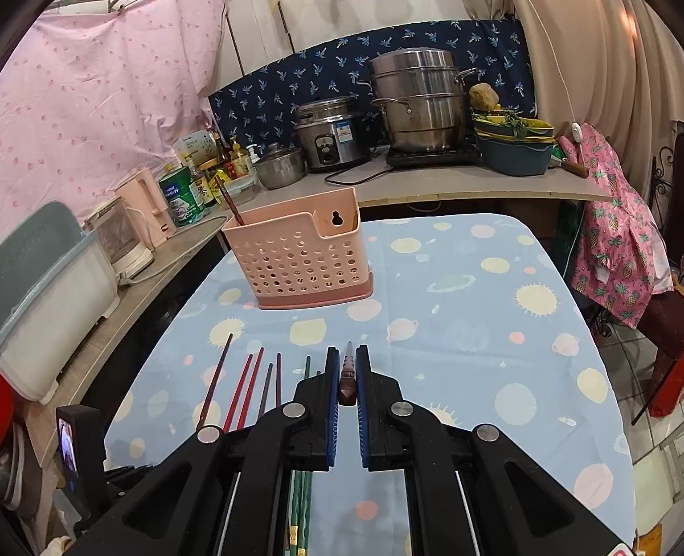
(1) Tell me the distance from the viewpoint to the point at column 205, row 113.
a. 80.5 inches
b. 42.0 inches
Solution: b.
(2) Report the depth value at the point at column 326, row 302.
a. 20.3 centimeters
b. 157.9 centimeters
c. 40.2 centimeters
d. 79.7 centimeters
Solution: c.
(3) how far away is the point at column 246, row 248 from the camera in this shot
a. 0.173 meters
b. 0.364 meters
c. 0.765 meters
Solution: b.
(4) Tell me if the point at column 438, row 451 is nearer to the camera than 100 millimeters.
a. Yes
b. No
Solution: a.
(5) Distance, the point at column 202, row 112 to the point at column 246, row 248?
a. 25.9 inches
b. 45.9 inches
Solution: b.
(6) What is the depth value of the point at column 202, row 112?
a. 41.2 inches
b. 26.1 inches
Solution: a.
